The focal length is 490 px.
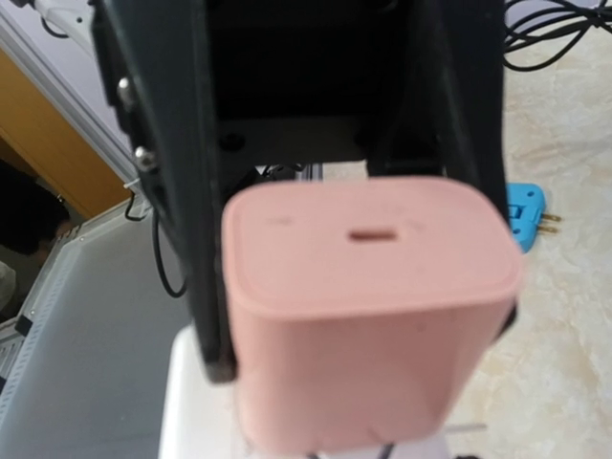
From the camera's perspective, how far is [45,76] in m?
0.66

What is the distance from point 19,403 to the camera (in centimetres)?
60.2

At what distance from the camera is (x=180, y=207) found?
2.84 inches

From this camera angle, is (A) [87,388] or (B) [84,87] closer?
(A) [87,388]

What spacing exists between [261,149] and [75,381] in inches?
21.98

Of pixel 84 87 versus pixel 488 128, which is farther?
pixel 84 87

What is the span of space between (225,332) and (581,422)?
0.28 metres

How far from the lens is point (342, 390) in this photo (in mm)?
68

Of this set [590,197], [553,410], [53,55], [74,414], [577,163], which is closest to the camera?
[553,410]

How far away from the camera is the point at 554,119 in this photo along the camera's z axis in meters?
0.44

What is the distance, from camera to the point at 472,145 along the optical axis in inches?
3.25

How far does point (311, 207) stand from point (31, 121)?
171.1cm

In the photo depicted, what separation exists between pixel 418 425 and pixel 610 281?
0.980ft

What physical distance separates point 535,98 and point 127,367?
538 mm

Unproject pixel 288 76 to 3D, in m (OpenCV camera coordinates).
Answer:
(-0.003, -0.036, 0.112)

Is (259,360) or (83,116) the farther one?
(83,116)

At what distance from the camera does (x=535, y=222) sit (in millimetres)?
361

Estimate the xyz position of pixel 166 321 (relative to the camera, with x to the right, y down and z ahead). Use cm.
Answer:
(-15.6, 10.6, 54.9)

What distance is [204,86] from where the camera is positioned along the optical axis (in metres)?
0.08

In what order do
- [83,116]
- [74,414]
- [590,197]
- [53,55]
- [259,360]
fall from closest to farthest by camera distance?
[259,360] < [590,197] < [74,414] < [53,55] < [83,116]

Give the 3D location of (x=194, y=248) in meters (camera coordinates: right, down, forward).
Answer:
(-0.016, 0.003, 0.071)

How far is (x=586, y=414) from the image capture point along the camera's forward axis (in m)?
0.26

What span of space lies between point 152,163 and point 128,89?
0.068ft
